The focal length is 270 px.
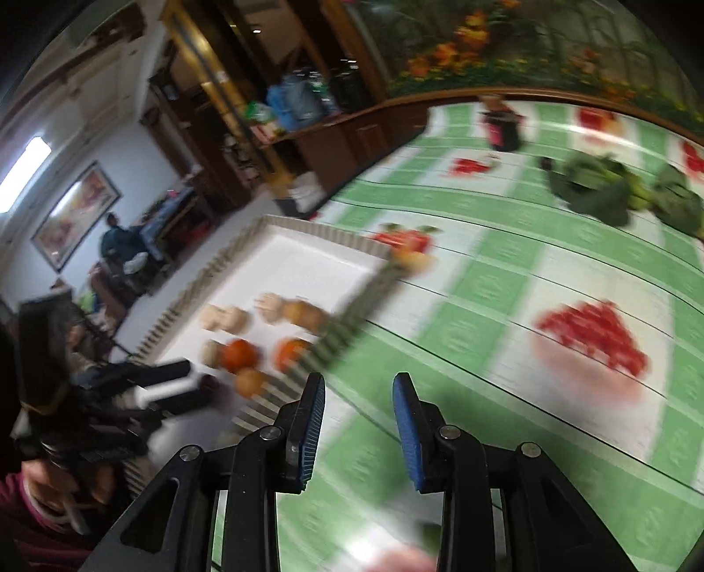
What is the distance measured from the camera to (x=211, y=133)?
8.927 feet

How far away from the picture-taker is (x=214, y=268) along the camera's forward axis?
12.62 inches

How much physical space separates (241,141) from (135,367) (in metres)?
2.324

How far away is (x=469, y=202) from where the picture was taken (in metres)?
0.265

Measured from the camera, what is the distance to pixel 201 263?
8.867 feet

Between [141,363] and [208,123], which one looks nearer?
[141,363]

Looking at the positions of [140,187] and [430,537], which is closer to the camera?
[430,537]

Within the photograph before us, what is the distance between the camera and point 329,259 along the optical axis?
283 millimetres

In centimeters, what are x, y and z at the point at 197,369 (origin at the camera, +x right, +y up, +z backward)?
(-17.2, -6.2, -25.9)

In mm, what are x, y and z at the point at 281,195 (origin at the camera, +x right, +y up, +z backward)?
(-628, 1025, -2144)

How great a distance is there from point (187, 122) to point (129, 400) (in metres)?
3.819

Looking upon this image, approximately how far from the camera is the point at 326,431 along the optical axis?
173mm

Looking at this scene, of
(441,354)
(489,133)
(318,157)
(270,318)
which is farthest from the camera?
(318,157)

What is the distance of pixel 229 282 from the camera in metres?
0.335

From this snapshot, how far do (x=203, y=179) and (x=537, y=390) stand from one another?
412.6cm

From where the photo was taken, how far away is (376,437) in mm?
157

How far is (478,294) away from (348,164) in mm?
1437
